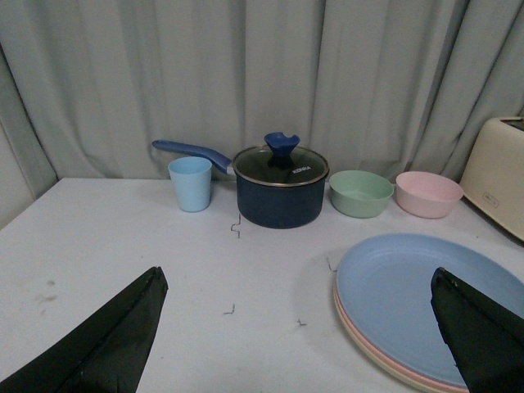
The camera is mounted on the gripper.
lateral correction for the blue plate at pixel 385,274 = right
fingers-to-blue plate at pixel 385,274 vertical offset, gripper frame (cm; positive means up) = -24.3
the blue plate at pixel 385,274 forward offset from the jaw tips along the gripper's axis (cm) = 26.1
